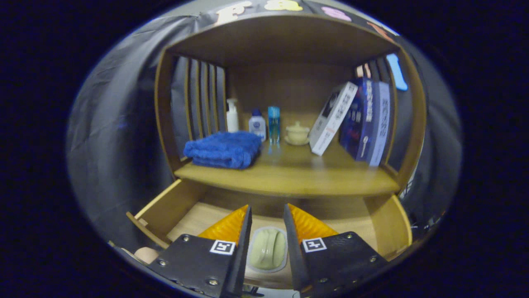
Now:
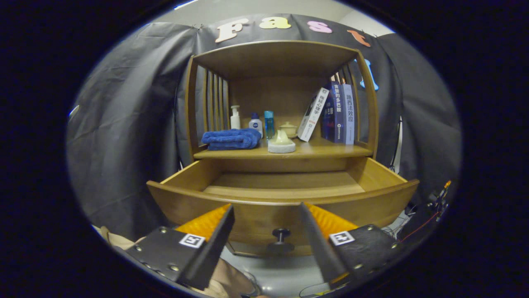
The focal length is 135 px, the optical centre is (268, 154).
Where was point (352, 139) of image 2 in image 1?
[378, 160]
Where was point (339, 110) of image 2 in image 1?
[368, 119]
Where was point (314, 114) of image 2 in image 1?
[334, 120]
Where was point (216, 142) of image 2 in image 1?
[199, 158]
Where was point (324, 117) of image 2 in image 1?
[347, 122]
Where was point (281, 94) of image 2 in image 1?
[292, 84]
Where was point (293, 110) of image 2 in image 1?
[306, 106]
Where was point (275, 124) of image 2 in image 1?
[282, 124]
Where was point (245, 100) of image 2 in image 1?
[246, 91]
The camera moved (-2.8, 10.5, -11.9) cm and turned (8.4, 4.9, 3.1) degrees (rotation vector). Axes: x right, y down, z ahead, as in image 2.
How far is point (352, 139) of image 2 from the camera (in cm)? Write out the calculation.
Match in image 1: (378, 160)
Lens distortion: too large to triangulate
Depth by eye ≈ 41.1 cm
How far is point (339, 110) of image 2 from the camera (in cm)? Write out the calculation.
Match in image 1: (368, 119)
Lens distortion: too large to triangulate
Depth by eye ≈ 41.3 cm
